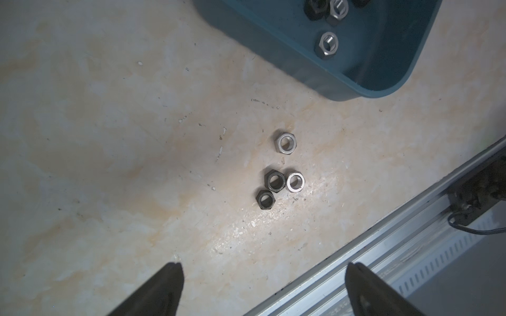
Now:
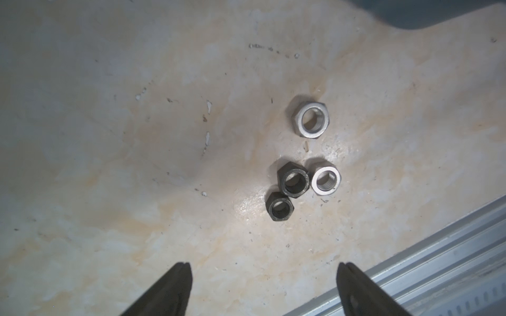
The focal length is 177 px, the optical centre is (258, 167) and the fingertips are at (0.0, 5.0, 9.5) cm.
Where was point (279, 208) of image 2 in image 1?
[265, 202]
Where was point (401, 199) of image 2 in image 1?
[345, 200]
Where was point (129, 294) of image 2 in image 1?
[137, 275]
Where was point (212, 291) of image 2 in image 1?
[209, 274]
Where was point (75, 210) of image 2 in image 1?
[114, 196]
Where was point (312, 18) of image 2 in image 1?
[286, 90]
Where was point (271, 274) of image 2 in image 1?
[256, 259]
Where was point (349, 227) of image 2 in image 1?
[312, 220]
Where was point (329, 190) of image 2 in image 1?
[298, 188]
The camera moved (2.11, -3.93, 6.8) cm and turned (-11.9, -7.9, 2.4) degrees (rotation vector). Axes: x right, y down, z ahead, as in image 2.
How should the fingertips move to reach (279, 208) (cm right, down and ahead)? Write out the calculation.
Match in image 1: (265, 202)
Lens distortion: small
With the camera's turn undone = (265, 202) rotated by (11.9, 7.9, -2.4) degrees = (290, 164)
Parallax in y = 164 − 208 = -44 px
Pixels from centre = 164 − 167 = -3 px
Depth = (focal length × move down − pixels from centre × move ahead) / parallax = (177 × (-3.93) − (-3) × 6.8) / (-44) = (-695.61 − (-20.4)) / (-44) = -675.21 / (-44) = 15.3 cm
Right of the camera ≈ 1.8 cm
Down from the camera ≈ 3.4 cm
Offset = (right, down, depth) − fingertips = (1.8, 3.4, 15.3) − (0.0, 5.0, 9.5) = (1.8, -1.6, 5.8) cm
If I closed now, would that point be between the fingertips? no
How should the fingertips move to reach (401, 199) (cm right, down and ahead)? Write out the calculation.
Match in image 1: (345, 200)
Lens distortion: small
With the camera's turn undone = (345, 200) rotated by (11.9, 7.9, -2.4) degrees = (377, 160)
Parallax in y = 160 − 199 = -39 px
Pixels from centre = 160 − 167 = -7 px
Depth = (focal length × move down − pixels from centre × move ahead) / parallax = (177 × (-3.93) − (-7) × 6.8) / (-39) = (-695.61 − (-47.6)) / (-39) = -648.01 / (-39) = 16.6 cm
Right of the camera ≈ 13.4 cm
Down from the camera ≈ 2.8 cm
Offset = (right, down, depth) − fingertips = (13.4, 2.8, 16.6) − (0.0, 5.0, 9.5) = (13.4, -2.2, 7.1) cm
If I closed now, would that point be between the fingertips? no
